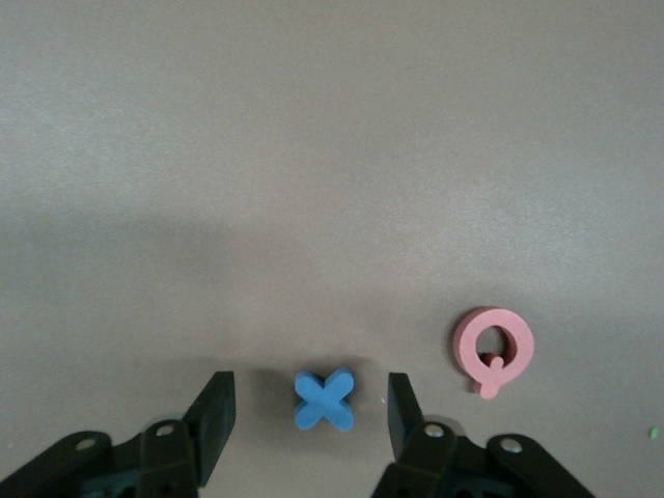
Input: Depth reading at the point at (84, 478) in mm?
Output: About 97 mm from the camera.
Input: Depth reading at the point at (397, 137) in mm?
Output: About 168 mm from the camera.
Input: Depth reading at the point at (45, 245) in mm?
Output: About 161 mm from the camera.
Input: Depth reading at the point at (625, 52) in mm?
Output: About 173 mm from the camera.
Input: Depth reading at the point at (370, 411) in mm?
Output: About 172 mm from the camera.
